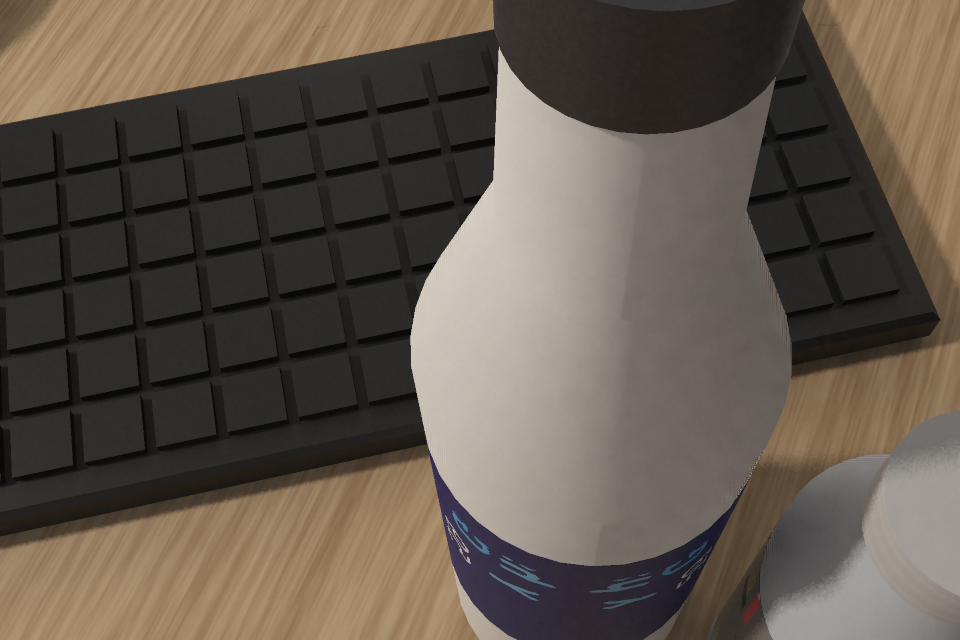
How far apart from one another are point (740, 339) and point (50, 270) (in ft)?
0.783

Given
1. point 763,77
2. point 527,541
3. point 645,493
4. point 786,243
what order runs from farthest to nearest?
1. point 786,243
2. point 527,541
3. point 645,493
4. point 763,77

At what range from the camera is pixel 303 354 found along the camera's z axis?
0.323 m

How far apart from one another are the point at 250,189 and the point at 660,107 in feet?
0.839

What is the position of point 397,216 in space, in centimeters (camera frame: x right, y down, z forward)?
(-2.4, -3.0, 34.3)

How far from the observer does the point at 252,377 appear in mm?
318

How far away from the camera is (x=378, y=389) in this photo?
0.315m

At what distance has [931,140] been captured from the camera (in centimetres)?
36.5

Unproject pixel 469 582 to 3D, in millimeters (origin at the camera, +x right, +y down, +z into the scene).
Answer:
(-2, 56, 248)

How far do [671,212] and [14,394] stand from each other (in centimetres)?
24.5

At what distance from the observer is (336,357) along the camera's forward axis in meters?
0.320

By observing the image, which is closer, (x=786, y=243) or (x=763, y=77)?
(x=763, y=77)

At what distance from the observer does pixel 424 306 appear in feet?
0.595

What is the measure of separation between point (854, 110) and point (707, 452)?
23.8cm

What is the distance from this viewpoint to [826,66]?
364 mm

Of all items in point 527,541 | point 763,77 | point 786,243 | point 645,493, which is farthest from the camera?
point 786,243

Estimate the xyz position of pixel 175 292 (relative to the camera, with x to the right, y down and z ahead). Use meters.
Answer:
(-0.086, -0.008, 0.331)

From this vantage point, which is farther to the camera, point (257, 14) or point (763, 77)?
point (257, 14)

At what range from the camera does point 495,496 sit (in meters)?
0.176

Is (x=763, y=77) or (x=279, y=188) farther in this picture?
(x=279, y=188)

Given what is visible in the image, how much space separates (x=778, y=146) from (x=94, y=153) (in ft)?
0.672

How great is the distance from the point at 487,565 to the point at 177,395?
0.430ft

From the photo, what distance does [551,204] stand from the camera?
128mm
